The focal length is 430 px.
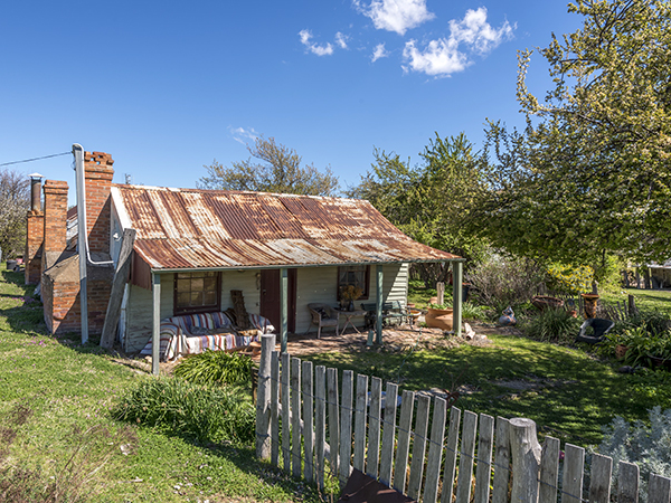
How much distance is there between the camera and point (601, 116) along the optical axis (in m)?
7.34

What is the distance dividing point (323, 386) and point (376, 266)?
8485mm

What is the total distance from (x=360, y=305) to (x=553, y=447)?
1051 cm

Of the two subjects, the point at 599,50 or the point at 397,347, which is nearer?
the point at 599,50

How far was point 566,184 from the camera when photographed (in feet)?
24.5

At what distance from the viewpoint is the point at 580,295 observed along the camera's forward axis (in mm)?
14067

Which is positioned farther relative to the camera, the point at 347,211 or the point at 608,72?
the point at 347,211

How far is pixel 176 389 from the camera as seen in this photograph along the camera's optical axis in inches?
215

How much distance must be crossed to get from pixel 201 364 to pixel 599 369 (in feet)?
27.0

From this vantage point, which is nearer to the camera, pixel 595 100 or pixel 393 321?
pixel 595 100

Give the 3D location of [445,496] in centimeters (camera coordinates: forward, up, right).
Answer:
(308, -174, 78)

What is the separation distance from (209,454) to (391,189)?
2265 centimetres

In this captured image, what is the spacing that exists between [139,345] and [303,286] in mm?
4539

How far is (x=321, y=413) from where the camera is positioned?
377 cm

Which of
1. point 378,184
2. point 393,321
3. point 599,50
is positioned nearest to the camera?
point 599,50

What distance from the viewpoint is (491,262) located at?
58.5 ft

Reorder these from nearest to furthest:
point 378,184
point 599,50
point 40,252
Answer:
point 599,50
point 40,252
point 378,184

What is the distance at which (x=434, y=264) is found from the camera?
22393 millimetres

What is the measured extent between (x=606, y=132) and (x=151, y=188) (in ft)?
33.7

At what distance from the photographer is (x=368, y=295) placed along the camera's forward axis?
523 inches

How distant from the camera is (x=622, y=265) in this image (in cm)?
1409

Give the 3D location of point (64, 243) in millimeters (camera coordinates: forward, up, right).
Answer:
(13101, 266, -8641)

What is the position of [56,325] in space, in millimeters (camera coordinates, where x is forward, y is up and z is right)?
(9766, -1768, -6634)
